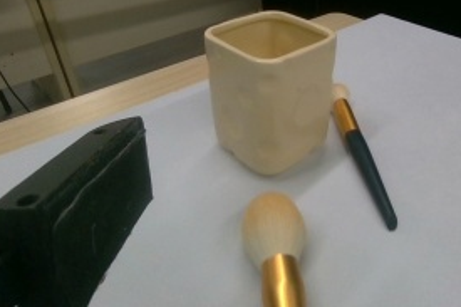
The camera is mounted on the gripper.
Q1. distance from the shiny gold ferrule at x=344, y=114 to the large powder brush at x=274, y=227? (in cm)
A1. Approximately 15.9 cm.

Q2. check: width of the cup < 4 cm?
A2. No.

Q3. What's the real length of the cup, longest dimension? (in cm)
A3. Approximately 13.5 cm.

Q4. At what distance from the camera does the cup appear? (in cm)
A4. Approximately 32.4 cm.

